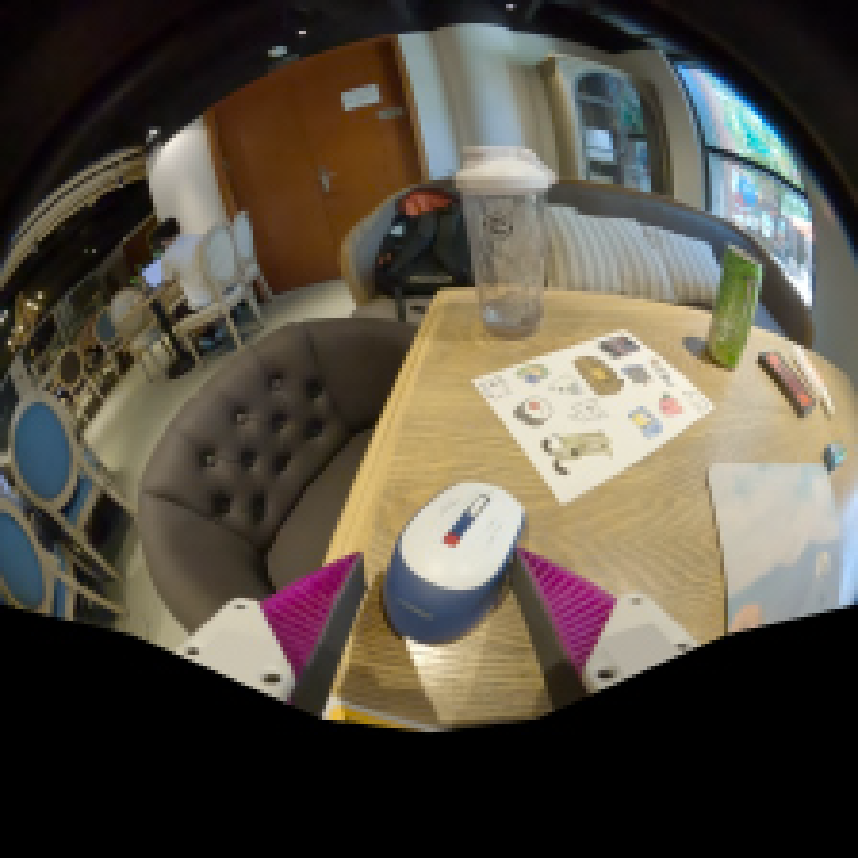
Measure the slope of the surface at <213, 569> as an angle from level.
68 degrees
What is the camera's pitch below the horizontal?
46 degrees
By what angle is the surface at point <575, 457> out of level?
1 degree
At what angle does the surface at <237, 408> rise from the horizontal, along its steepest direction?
70 degrees
